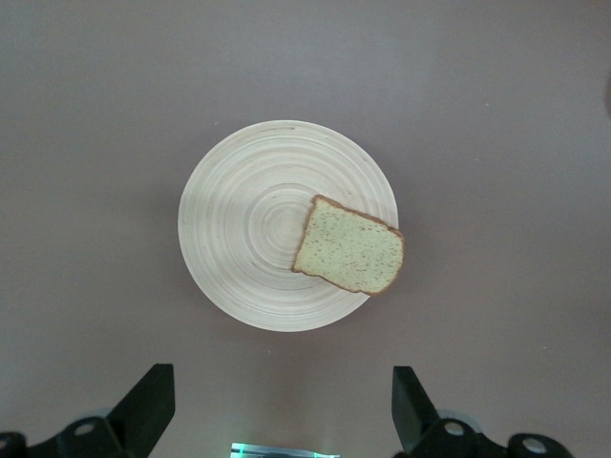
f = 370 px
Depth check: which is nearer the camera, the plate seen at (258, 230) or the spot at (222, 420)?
the plate seen at (258, 230)
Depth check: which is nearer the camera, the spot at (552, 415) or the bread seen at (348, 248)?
the bread seen at (348, 248)
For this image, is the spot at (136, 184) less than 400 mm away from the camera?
no
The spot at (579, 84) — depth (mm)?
502 mm
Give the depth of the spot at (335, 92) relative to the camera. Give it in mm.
496 mm
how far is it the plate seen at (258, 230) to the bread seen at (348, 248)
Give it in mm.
132 mm
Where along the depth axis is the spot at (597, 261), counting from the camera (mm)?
575 mm
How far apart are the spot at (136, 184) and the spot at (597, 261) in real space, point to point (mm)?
708 mm
